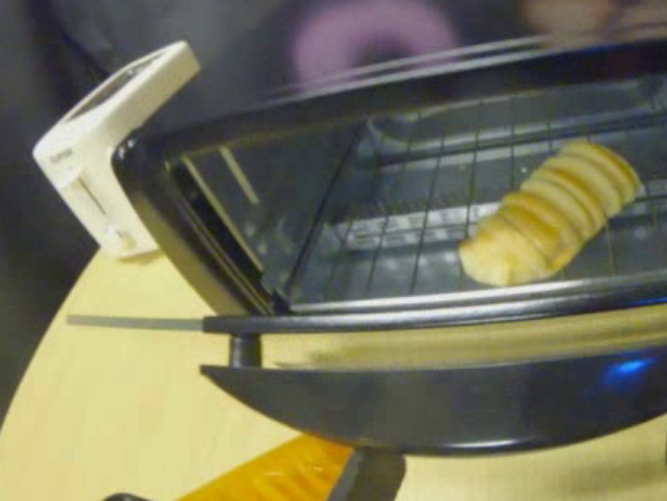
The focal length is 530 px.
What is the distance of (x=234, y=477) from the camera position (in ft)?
0.374

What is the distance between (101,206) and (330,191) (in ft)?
0.868

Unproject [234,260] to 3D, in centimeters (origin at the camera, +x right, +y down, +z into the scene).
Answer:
(-4.8, 0.6, 25.0)

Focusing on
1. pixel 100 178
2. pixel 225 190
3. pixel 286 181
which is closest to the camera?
pixel 225 190

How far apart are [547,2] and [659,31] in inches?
2.42

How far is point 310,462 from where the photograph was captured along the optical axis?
0.120m

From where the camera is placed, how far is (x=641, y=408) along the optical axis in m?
0.085

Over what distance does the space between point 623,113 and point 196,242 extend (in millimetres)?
301

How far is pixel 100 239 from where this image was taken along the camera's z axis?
1.667 ft

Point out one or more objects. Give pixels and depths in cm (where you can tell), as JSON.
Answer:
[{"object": "white timer-like box", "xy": [106, 149]}, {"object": "wire rack", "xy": [400, 229]}, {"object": "yellow ridged bread roll", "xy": [550, 212], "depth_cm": 20.6}, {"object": "black door handle", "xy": [498, 392]}]

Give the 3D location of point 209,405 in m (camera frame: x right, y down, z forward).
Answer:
(-0.091, 0.116, 0.343)

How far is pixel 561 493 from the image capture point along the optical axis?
0.688 feet

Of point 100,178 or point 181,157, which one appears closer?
point 181,157

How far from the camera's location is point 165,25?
0.753 metres

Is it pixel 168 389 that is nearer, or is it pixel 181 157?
pixel 181 157

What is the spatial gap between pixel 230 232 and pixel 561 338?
0.170 metres

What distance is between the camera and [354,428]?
0.361ft

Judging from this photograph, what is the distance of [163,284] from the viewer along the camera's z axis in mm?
463
